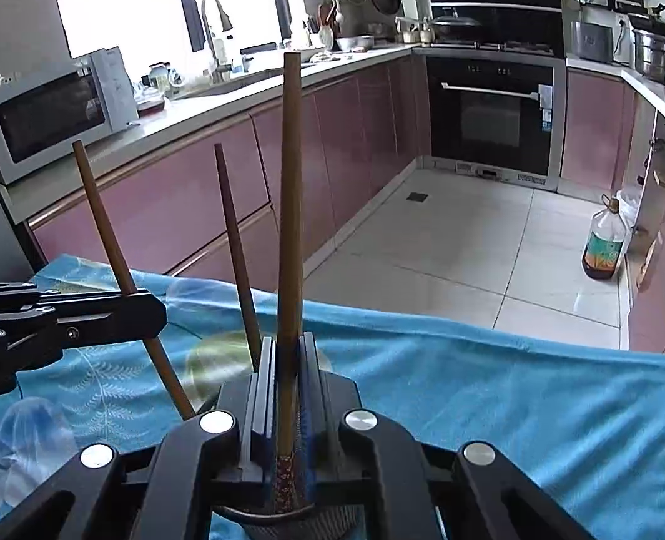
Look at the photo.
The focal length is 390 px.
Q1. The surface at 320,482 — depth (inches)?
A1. 2.7 inches

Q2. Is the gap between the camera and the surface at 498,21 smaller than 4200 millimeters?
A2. yes

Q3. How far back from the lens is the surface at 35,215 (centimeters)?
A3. 62.7 centimeters

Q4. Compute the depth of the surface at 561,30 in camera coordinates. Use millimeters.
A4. 1691 millimeters

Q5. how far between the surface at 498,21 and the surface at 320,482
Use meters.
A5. 2.626 meters

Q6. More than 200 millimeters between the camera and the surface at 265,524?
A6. no

